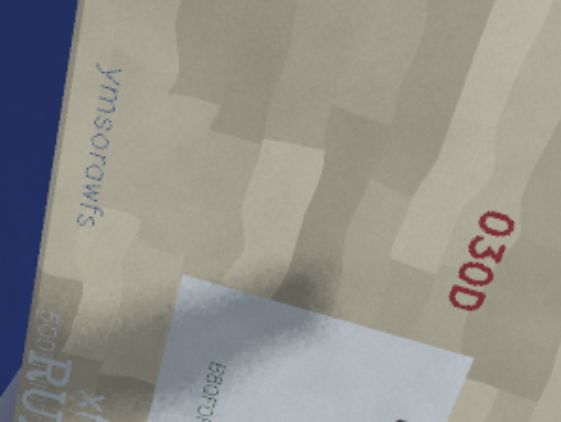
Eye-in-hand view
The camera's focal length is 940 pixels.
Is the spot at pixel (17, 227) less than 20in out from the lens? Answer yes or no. no
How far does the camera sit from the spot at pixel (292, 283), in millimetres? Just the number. 243
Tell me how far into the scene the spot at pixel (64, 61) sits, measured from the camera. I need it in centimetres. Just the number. 113.4
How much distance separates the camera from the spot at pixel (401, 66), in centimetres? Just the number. 21.7
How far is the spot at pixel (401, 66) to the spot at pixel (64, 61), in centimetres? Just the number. 96.6
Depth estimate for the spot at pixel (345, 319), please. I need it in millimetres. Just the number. 245
